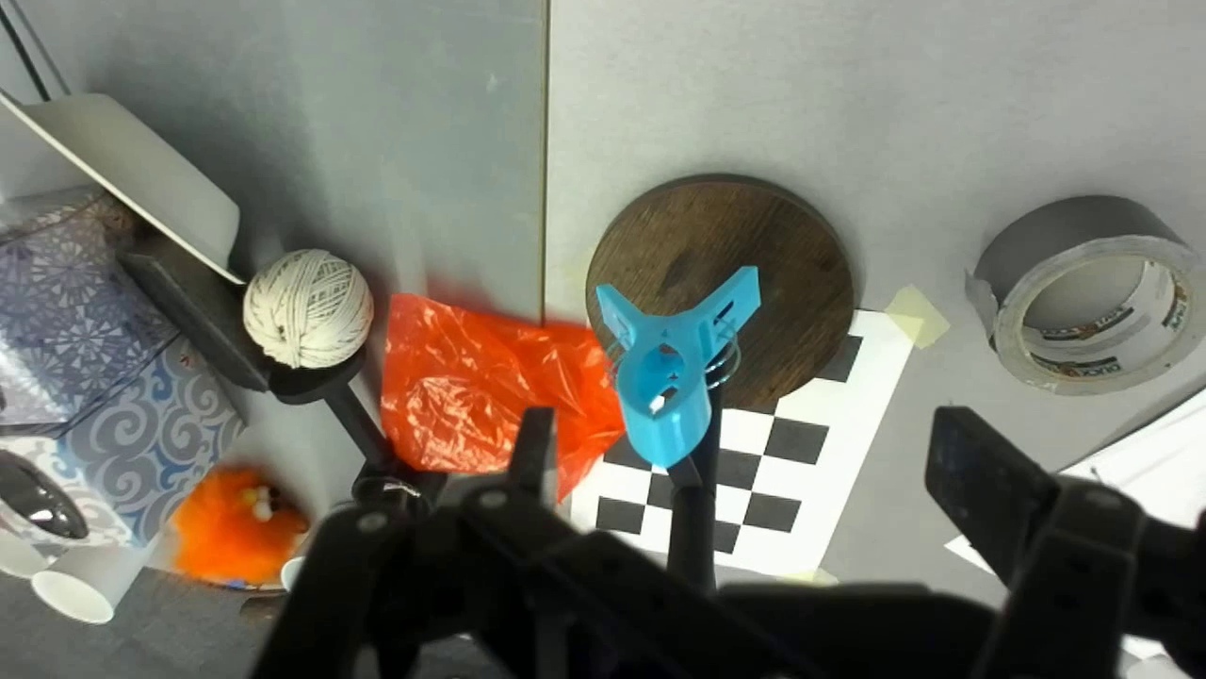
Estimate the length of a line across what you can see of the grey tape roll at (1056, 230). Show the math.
Actual span ≈ 10.7 cm
Edges: (1051, 204), (1132, 383)
Span in pixels = √((1132 - 1051)² + (383 - 204)²) = 196 px
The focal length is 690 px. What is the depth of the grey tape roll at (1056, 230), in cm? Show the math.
Distance = focal length · actual span / span in pixels = 690 · 10.7 / 196 = 37.7 cm
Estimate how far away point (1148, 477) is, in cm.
46.8
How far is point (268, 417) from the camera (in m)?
0.594
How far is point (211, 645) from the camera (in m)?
2.518
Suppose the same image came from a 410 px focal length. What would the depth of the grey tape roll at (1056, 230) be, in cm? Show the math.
Distance = focal length · actual span / span in pixels = 410 · 10.7 / 196 = 22.4 cm
